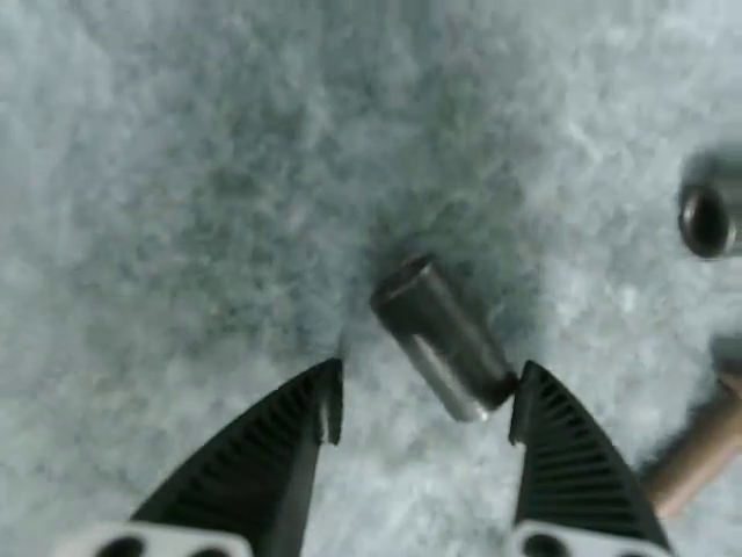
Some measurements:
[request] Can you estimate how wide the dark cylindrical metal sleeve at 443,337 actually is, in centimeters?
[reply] 1.8 centimeters
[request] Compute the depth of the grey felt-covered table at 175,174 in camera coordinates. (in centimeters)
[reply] 11.8 centimeters
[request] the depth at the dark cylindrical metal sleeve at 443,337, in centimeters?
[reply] 11.4 centimeters
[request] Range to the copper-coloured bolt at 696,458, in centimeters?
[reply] 13.3 centimeters
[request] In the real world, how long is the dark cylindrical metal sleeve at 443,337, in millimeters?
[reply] 39 millimeters
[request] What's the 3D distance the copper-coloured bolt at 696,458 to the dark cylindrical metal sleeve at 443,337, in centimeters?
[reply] 7.6 centimeters
